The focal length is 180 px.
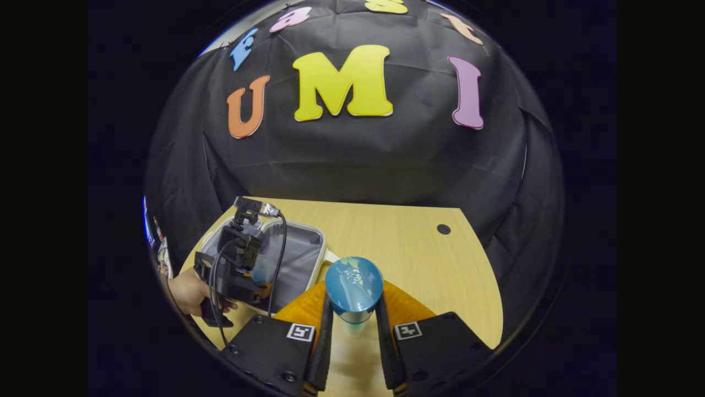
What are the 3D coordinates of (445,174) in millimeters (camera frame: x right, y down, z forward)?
(383, -184, 633)

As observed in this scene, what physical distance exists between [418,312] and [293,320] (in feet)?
0.237

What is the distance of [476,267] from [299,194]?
753mm

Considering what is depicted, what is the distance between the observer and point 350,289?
0.099 metres

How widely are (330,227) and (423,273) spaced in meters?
0.342

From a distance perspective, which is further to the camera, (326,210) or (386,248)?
(326,210)

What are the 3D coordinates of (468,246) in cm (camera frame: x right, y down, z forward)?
(40.0, 11.6, 50.0)

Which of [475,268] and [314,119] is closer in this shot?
[475,268]

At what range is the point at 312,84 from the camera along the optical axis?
48.9 cm

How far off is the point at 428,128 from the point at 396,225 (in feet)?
1.349

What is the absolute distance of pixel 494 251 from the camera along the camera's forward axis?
0.846 meters

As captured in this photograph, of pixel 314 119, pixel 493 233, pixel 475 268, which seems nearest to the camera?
pixel 475 268

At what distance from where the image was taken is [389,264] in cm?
46.6

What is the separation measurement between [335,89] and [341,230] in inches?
22.32

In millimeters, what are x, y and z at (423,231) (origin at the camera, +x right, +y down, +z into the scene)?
(253, 63, 577)

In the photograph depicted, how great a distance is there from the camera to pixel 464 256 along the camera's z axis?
46.6 cm

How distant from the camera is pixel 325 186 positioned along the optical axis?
74.1cm

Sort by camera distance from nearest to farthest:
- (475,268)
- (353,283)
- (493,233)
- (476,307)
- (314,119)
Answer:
(353,283)
(476,307)
(475,268)
(314,119)
(493,233)

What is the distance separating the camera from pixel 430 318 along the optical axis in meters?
0.073

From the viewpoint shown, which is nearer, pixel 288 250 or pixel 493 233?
pixel 288 250

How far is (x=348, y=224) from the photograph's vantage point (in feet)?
2.059

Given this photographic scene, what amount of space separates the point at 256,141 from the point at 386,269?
2.421 ft

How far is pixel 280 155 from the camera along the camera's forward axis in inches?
26.84
